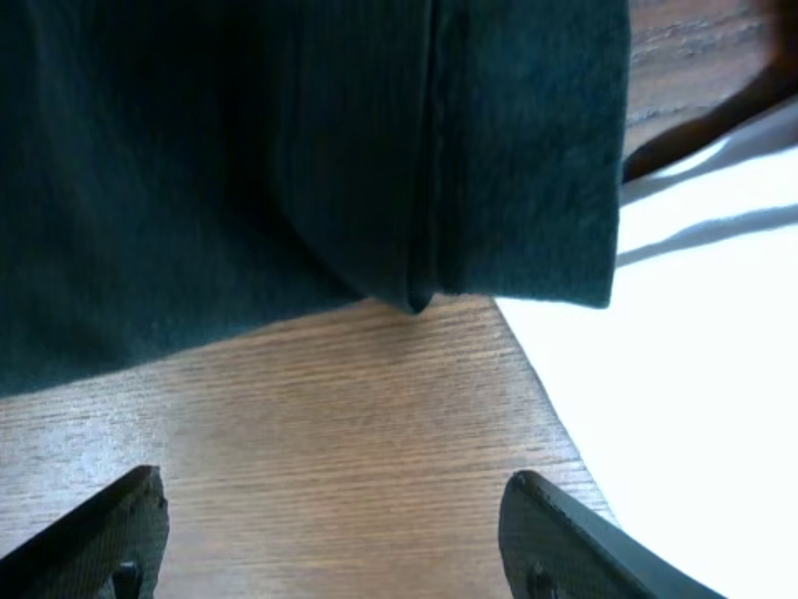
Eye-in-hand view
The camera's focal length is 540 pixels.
1. I need the offset from my fingertips to the white cloth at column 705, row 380 along my own left/right, up/down and forward/back axes.
(a) 7.0 centimetres to the left; 1.5 centimetres up; 1.4 centimetres forward
(b) 7.0 centimetres to the right; 1.5 centimetres up; 1.4 centimetres forward
b
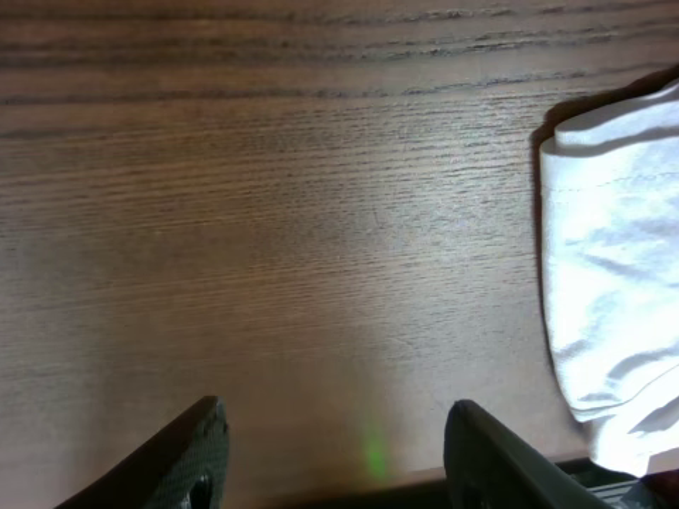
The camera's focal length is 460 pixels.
2. I need the offset from my fingertips to the white cloth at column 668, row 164 along my own left/right, up/down and forward/back axes.
(a) 11.2 centimetres to the right; 3.4 centimetres up; 8.1 centimetres forward
(b) 11.2 centimetres to the left; 3.4 centimetres up; 8.1 centimetres forward
(c) 11.2 centimetres to the left; 3.4 centimetres down; 8.1 centimetres forward
(d) 11.2 centimetres to the right; 3.4 centimetres down; 8.1 centimetres forward
a
